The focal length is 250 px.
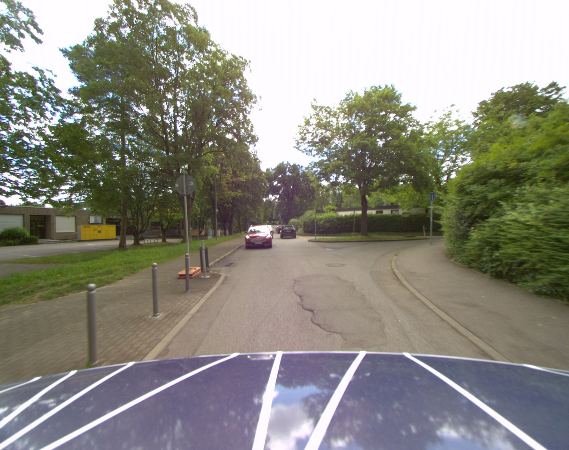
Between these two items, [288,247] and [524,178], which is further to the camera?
[288,247]

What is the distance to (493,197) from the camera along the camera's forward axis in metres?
6.55

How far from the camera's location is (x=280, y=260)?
11.5m

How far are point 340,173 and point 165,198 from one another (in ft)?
59.9

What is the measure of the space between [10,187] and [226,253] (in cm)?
1144

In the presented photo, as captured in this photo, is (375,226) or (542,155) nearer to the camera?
(542,155)

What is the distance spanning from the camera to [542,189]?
531 centimetres

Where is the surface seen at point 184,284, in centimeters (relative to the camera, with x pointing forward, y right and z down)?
(577, -239, 141)

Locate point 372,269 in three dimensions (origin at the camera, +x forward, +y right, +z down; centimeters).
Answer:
(910, 323, 163)

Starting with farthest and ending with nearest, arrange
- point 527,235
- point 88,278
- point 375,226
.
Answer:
point 375,226 → point 88,278 → point 527,235

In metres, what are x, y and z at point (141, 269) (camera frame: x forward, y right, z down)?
(8.63, -5.10, 1.60)

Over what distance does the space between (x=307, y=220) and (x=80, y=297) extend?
3180 centimetres

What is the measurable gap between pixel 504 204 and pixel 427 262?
3.92 meters

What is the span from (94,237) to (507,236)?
129ft

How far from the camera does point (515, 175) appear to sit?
6.04m

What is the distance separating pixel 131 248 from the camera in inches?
941

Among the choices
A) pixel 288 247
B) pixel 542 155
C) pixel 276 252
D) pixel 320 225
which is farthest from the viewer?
pixel 320 225

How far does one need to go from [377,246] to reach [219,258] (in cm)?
1154

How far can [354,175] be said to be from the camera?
1698cm

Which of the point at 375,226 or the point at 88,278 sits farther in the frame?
the point at 375,226

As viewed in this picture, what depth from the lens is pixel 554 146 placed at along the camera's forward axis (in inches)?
210

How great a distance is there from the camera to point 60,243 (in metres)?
28.5

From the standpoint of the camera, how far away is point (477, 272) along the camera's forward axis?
6862 millimetres
